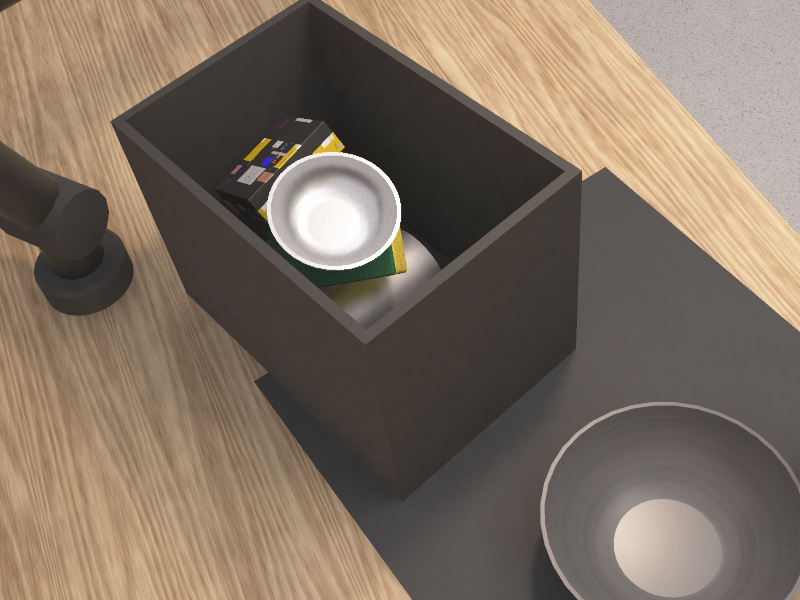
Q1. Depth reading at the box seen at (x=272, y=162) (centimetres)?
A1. 86.6

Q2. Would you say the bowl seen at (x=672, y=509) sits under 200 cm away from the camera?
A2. Yes

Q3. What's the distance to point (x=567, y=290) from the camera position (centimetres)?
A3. 84.5

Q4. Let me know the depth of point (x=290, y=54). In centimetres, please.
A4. 91.3

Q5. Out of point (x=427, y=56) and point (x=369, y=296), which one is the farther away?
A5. point (x=427, y=56)

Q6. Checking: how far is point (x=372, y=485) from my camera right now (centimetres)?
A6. 86.8

